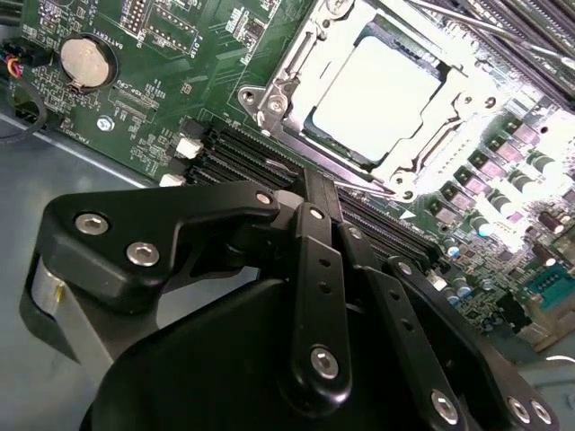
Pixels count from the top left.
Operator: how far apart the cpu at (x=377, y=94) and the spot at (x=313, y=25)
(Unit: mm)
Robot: 39
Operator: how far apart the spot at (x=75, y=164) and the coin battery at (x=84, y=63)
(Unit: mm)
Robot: 46
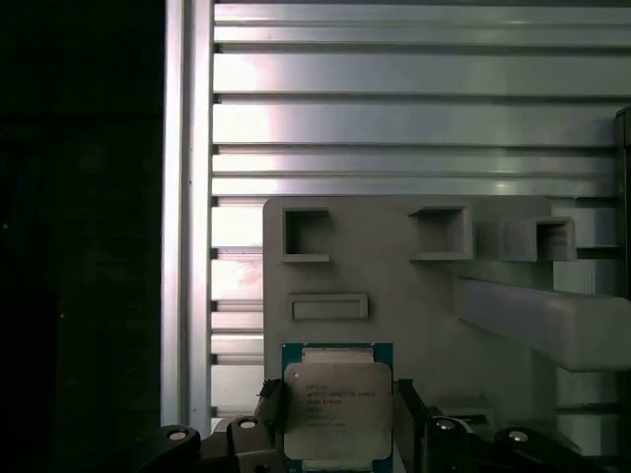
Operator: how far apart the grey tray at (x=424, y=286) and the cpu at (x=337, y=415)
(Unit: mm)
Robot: 159
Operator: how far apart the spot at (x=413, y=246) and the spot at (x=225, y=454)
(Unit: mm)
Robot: 218
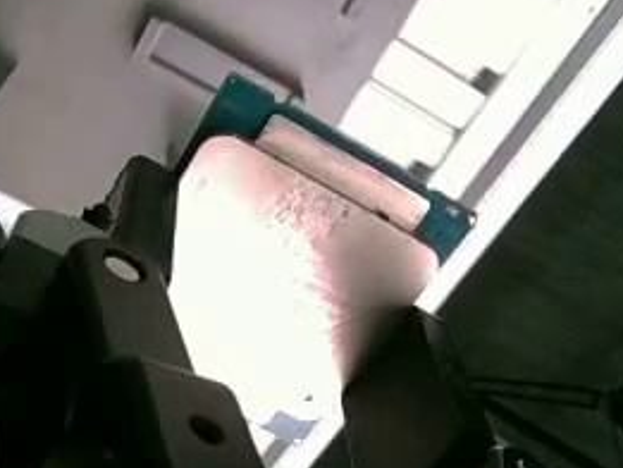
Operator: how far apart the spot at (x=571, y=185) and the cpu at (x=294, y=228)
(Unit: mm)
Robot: 1200
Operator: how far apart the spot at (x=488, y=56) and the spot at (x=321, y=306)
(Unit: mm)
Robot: 211
